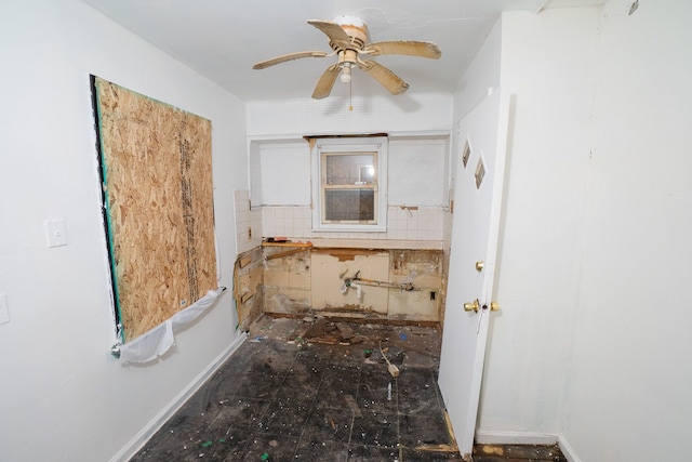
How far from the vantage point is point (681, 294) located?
0.99 m

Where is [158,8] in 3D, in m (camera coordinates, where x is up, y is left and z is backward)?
(1.09, 0.92, -1.39)

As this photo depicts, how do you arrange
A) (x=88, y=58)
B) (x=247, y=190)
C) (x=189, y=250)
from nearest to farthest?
(x=88, y=58), (x=189, y=250), (x=247, y=190)

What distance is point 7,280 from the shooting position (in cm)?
108

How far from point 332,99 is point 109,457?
2.98m

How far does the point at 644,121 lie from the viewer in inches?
44.5

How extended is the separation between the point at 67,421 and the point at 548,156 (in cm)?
264

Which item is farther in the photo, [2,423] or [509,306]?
[509,306]

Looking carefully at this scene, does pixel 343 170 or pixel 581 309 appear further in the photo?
pixel 343 170

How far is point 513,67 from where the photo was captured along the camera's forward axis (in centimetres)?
142

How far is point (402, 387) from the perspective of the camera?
219 centimetres

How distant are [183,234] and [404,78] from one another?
2.07 m

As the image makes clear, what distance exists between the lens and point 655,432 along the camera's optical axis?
1058 millimetres

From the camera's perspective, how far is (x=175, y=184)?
6.23 ft

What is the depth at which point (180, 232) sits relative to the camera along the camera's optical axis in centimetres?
195

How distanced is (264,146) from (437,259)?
7.75 ft

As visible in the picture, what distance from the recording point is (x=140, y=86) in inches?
65.2

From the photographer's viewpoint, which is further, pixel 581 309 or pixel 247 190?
pixel 247 190

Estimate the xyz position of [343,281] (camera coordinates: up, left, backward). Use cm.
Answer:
(-59, 3, -328)

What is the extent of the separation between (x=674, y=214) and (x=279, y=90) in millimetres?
2649

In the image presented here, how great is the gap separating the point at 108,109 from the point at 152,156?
12.6 inches

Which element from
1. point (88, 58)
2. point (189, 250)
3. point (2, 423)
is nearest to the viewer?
point (2, 423)

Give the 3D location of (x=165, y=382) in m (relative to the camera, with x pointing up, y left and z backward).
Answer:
(-1.01, 1.20, -1.89)
